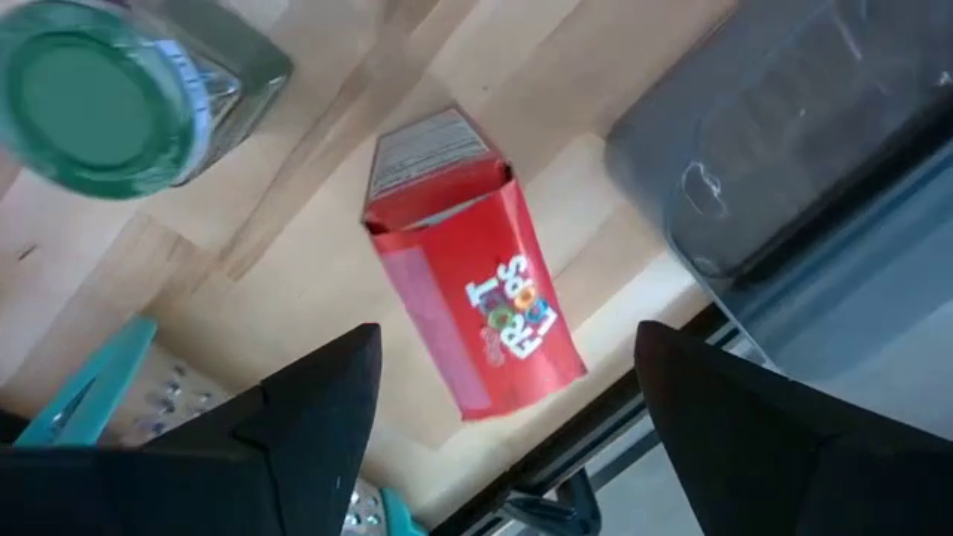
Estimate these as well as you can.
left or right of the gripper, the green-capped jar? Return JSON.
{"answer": "left"}
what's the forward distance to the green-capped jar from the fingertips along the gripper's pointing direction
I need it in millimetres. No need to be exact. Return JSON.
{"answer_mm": 21}
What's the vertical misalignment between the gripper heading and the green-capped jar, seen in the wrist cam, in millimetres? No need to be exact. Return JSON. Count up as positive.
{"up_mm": 53}
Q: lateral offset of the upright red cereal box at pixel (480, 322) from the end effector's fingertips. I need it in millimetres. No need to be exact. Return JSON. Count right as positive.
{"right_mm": -9}
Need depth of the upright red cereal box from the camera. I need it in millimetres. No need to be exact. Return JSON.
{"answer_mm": 128}
